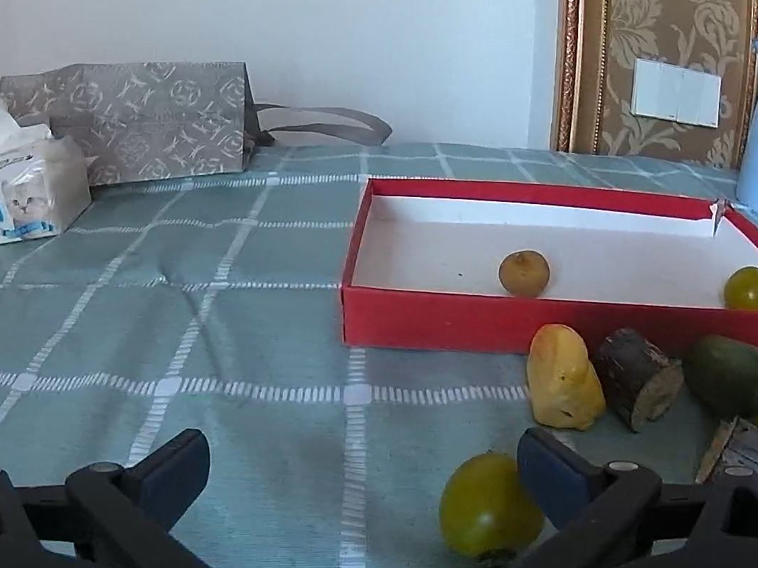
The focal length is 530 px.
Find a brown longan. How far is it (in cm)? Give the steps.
Location: (525, 271)
Endpoints: (498, 274), (550, 274)
Size in the image = 550 − 498 = 52 px
Real size ≈ 3.0 cm
Depth = focal length × real size / size in the image = 530 × 3.0 / 52 = 30.6 cm
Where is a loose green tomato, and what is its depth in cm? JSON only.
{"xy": [488, 514], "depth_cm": 14.9}
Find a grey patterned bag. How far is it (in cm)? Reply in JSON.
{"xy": [141, 119], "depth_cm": 49.3}
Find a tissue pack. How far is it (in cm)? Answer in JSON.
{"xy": [7, 190], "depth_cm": 37.6}
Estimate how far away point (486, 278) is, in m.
0.330
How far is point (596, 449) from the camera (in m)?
0.207
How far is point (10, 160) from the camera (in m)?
0.373
